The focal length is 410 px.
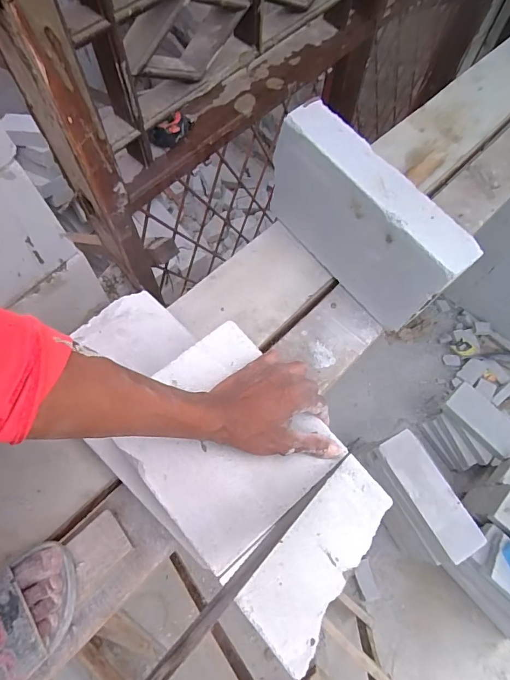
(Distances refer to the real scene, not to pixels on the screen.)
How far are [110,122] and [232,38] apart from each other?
0.933 feet

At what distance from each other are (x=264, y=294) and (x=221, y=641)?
4.464 ft

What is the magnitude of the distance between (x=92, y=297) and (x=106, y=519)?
434 mm

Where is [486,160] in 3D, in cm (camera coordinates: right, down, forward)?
(54.4, -42.1, 95.2)

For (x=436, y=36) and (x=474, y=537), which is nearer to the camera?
(x=436, y=36)

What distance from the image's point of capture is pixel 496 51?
112.3cm

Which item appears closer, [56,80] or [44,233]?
[56,80]

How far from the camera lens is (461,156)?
94.7 centimetres

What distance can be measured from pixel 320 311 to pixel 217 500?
399 millimetres

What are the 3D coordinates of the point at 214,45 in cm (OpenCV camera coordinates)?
(-6.8, -49.4, 68.1)

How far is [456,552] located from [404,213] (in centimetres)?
194.5

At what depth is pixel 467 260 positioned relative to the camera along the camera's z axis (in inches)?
21.52

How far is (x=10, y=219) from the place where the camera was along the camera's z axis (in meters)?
0.564

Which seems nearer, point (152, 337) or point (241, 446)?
point (241, 446)

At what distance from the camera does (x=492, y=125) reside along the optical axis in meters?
1.020

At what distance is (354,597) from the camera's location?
2349 mm

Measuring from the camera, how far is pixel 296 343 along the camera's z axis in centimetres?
68.8

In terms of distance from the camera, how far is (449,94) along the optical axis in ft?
3.396

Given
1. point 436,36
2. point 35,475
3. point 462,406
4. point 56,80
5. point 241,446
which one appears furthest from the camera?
point 462,406

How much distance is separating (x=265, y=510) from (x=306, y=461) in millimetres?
70

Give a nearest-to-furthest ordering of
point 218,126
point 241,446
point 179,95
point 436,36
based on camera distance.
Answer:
point 241,446
point 179,95
point 218,126
point 436,36

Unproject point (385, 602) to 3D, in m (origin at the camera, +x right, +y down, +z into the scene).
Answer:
(0.737, 1.478, 2.288)

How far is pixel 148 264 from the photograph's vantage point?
1.037 meters
